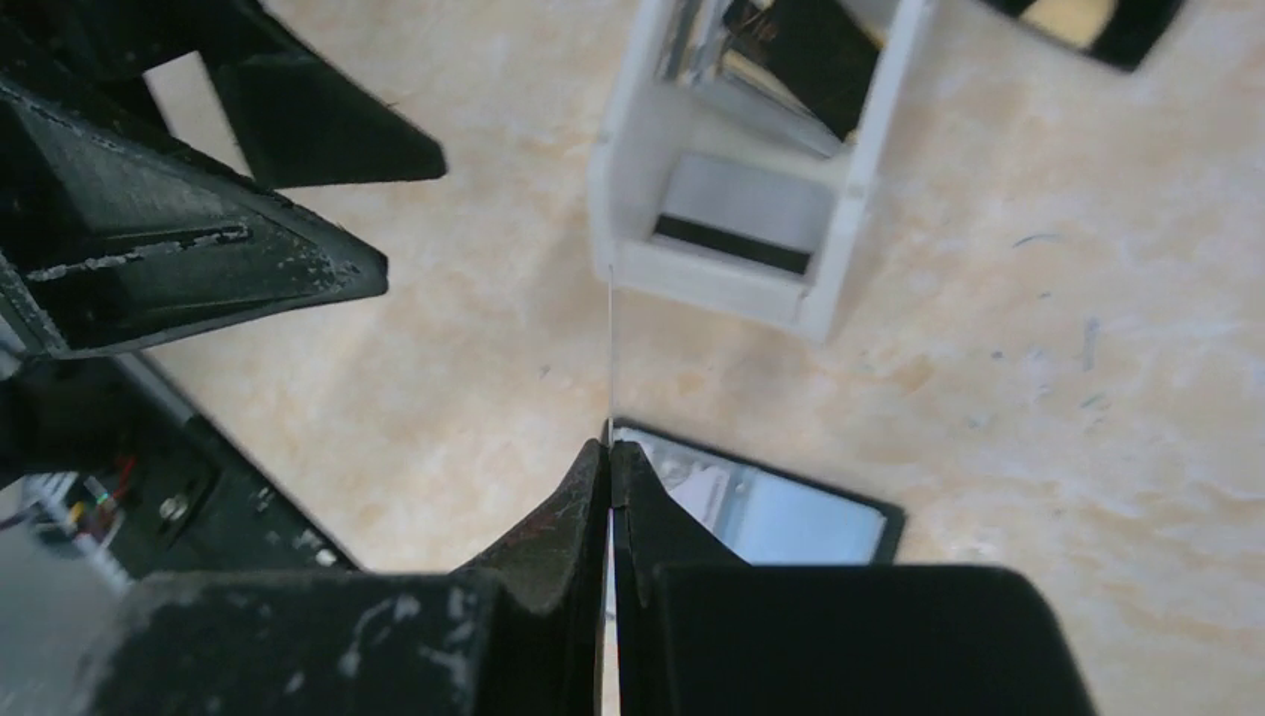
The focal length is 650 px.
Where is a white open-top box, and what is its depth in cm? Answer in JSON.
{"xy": [661, 126], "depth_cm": 32.5}
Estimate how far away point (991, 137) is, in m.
0.319
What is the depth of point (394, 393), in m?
0.396
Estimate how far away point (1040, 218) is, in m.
0.310
